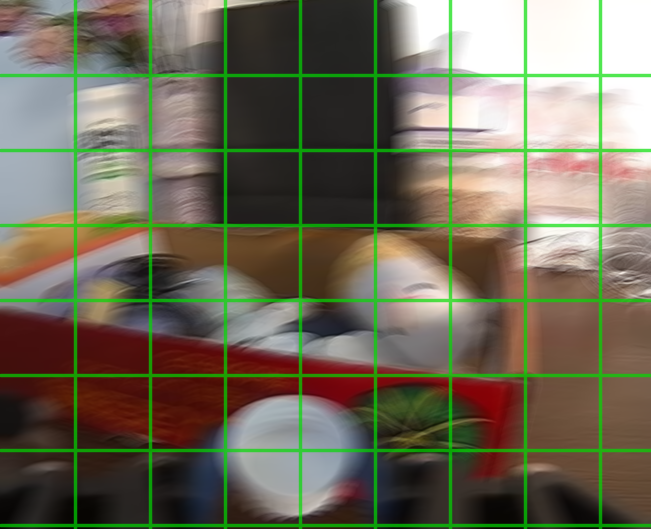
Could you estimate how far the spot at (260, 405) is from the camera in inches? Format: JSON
{"value_in": 5.5}
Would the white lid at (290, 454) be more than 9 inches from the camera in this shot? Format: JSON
{"value": false}
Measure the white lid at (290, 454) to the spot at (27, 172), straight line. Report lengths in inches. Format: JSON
{"value_in": 39.1}
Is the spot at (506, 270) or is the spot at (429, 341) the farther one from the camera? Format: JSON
{"value": "spot at (506, 270)"}
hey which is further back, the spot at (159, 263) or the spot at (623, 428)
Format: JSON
{"value": "spot at (159, 263)"}
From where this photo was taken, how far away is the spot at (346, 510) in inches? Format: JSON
{"value_in": 7.8}
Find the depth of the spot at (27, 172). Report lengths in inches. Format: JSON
{"value_in": 35.1}
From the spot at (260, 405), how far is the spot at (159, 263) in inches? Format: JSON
{"value_in": 9.4}
